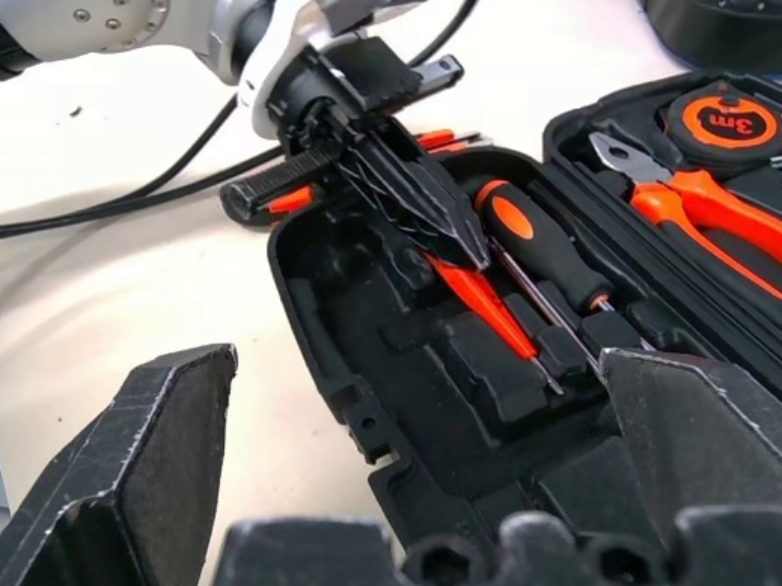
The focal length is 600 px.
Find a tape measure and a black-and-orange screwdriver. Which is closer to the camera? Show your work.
Tape measure: at (720, 127), depth ~ 29.1 cm
Black-and-orange screwdriver: at (532, 237), depth ~ 26.1 cm
Comparison: 26.1 < 29.1
Closer: black-and-orange screwdriver
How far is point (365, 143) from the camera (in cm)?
25.1
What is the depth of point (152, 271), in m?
0.294
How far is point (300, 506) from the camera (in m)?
0.214
